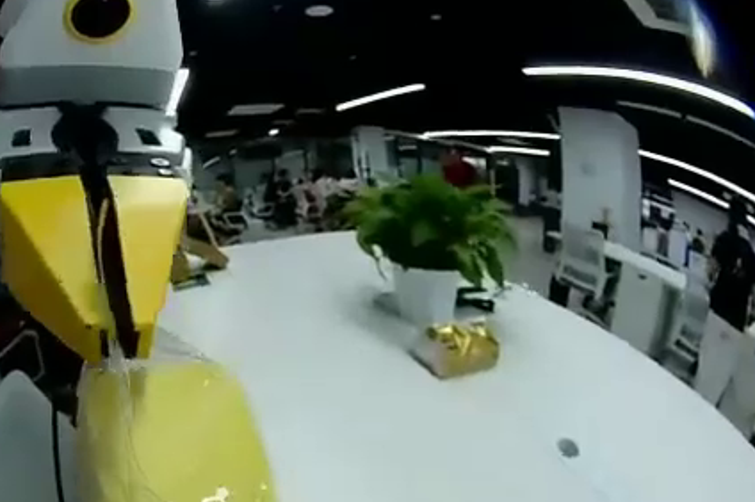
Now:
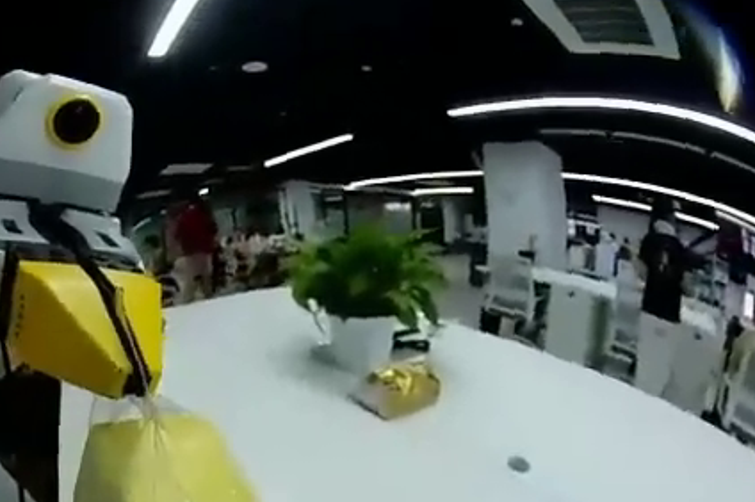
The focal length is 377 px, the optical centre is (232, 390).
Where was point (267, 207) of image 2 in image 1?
[339, 151]
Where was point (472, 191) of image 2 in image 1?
[548, 154]
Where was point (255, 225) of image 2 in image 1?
[326, 168]
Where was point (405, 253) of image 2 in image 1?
[473, 206]
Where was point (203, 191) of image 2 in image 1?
[273, 131]
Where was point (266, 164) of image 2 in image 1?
[337, 108]
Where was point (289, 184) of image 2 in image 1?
[361, 129]
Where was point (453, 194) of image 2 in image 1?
[528, 155]
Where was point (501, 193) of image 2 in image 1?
[576, 160]
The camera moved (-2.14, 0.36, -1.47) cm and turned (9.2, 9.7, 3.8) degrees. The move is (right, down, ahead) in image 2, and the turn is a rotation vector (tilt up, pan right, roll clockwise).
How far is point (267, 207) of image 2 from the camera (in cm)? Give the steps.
Match in image 1: (339, 151)
Lens distortion: too large to triangulate
Depth by eye: about 530.5 cm
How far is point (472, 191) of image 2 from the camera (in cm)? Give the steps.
Match in image 1: (548, 154)
Lens distortion: too large to triangulate
Depth by eye: about 386.7 cm
